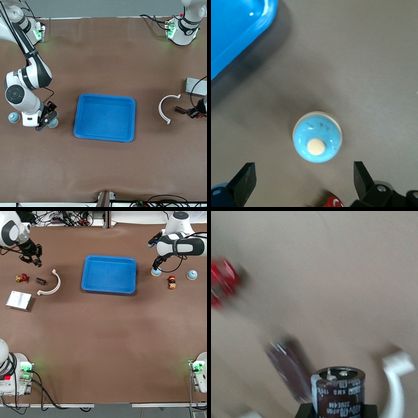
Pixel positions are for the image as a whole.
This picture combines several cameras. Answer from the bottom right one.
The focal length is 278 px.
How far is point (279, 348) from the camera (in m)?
0.280
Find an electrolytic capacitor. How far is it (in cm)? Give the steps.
Location: (337, 414)
Edge pixels: (315, 414), (363, 414)
Apparent size = 363 - 315 = 48 px
Real size ~ 2.6 cm
Depth = focal length * real size / apparent size = 278 * 2.6 / 48 = 15.1 cm
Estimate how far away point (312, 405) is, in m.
0.158
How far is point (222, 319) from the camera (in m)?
0.279
